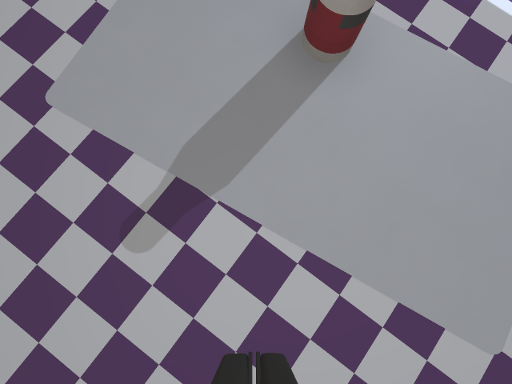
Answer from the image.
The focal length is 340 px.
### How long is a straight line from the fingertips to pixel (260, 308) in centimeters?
19.9

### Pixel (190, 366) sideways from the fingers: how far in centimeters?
left: 4.9

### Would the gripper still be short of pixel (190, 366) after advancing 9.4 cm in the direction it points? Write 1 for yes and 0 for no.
1

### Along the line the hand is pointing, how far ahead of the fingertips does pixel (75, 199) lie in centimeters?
20.7

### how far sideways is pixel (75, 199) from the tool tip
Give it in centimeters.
left: 15.0

